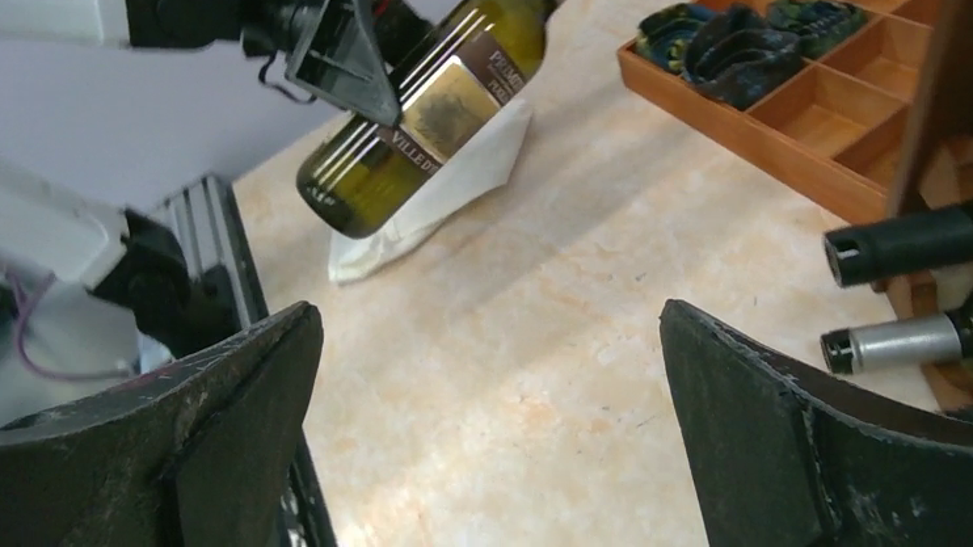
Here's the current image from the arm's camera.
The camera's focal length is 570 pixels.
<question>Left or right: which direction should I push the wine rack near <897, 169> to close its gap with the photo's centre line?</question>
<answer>left</answer>
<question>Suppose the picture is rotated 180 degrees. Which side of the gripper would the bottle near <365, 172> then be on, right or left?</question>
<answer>right</answer>
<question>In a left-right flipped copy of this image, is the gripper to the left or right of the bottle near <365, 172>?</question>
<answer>left</answer>
